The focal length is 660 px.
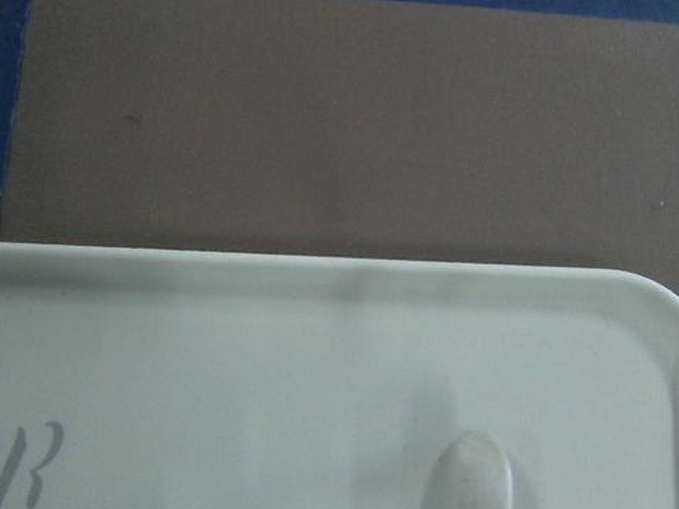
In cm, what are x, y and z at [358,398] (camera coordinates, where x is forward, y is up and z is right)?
(19.0, -4.1, 0.6)

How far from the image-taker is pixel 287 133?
20.2cm

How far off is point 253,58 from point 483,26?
0.242ft

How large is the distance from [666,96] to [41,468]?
8.62 inches

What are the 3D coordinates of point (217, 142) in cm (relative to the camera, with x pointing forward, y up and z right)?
(20.1, 3.4, -3.7)

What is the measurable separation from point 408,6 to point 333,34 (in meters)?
0.026

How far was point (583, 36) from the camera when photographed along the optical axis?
0.211 m

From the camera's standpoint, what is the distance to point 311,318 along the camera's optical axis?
0.193 metres

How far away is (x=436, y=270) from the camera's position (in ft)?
0.612

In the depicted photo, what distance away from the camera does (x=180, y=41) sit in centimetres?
20.5

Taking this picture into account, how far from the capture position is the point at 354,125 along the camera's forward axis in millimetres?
203

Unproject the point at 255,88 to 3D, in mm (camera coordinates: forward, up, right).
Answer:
(204, 51, -26)

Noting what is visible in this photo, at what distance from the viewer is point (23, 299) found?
0.623 feet

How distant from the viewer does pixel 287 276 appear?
0.190 metres

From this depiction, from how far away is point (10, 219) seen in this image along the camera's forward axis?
7.68 inches

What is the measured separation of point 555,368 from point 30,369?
0.151 meters

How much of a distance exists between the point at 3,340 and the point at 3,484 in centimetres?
3.9
